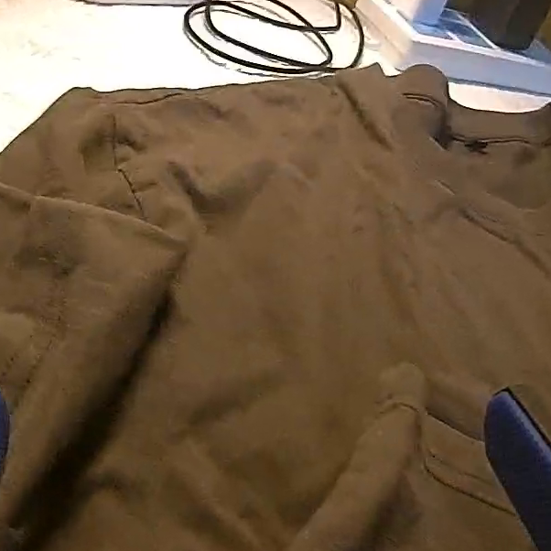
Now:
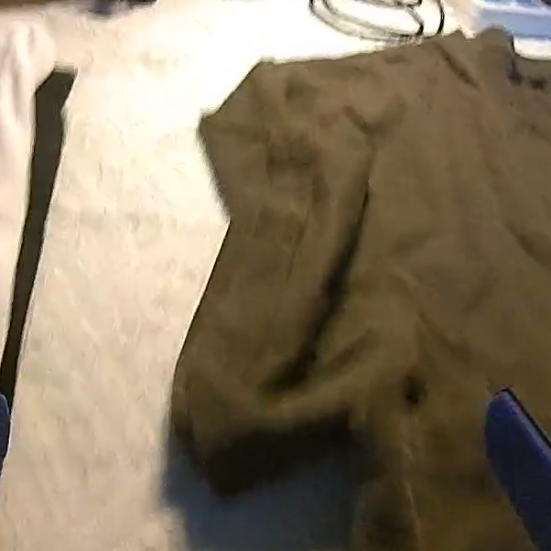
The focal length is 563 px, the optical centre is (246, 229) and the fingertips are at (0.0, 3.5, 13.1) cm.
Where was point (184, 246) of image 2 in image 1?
out of view
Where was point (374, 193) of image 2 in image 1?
[189, 307]
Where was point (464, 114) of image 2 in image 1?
[362, 187]
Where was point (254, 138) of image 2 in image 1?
[19, 209]
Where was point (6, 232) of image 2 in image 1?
out of view
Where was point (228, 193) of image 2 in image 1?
out of view
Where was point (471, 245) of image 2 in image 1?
[333, 394]
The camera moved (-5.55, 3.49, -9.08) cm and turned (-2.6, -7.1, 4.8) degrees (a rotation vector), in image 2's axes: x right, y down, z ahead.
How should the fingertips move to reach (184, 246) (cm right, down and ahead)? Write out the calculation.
In image 1: out of view, so can't triangulate
Estimated depth ≈ 23.1 cm
Right of the camera = (x - centre x) * depth / focal length = (184 - 246) * 23.1 / 563 = -2.5 cm
Down from the camera = (y - centre y) * depth / focal length = (246 - 229) * 23.1 / 563 = 0.7 cm
Offset = (right, down, depth) - fingertips = (-2.5, 0.7, 23.1) - (0.0, 3.5, 13.1) = (-2.5, -2.8, 10.0) cm
Would the fingertips close on that exact spot? no
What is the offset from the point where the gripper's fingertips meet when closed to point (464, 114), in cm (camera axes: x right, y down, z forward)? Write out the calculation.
In image 1: (362, 187)
Lens distortion: too large to triangulate
Estimated depth ≈ 31.3 cm
Right of the camera ≈ 13.0 cm
Down from the camera ≈ -6.8 cm
Offset = (right, down, depth) - fingertips = (13.0, -6.8, 31.3) - (0.0, 3.5, 13.1) = (13.0, -10.3, 18.2) cm
Would the fingertips close on that exact spot? no
